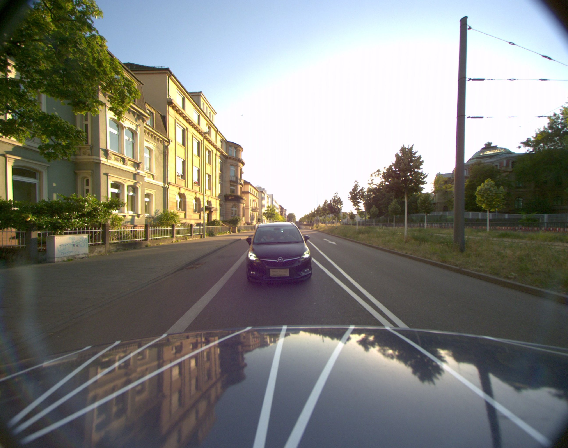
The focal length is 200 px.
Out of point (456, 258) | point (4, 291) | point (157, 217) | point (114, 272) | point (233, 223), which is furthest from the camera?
point (233, 223)

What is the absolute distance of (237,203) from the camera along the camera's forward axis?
36.9m

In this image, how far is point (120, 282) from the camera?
583cm

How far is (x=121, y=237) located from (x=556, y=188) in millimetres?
93598

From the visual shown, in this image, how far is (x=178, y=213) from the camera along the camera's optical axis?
18827 mm

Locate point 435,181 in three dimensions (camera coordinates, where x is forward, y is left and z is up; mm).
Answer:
(59446, -44878, 13267)

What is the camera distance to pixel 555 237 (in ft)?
45.2

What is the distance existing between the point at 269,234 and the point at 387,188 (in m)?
10.2

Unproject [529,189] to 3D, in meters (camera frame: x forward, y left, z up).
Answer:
(54.31, -66.68, 10.00)

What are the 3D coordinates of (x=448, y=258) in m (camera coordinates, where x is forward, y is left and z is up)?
(7.43, -6.07, -1.20)

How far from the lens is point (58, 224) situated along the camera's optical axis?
712cm

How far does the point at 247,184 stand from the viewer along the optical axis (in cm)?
5485

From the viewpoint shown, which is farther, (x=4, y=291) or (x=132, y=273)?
(x=132, y=273)

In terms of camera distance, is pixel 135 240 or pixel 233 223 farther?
pixel 233 223

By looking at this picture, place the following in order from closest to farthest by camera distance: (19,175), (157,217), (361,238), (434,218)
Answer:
(19,175)
(361,238)
(157,217)
(434,218)

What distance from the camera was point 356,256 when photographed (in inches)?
376

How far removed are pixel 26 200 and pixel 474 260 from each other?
2050 centimetres

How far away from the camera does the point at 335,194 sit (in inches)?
1271

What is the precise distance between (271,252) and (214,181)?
28713mm

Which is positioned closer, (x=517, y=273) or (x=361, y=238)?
(x=517, y=273)

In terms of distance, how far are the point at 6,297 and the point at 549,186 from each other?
309 feet

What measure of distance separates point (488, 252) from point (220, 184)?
33.3 m

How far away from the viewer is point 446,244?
10107 mm
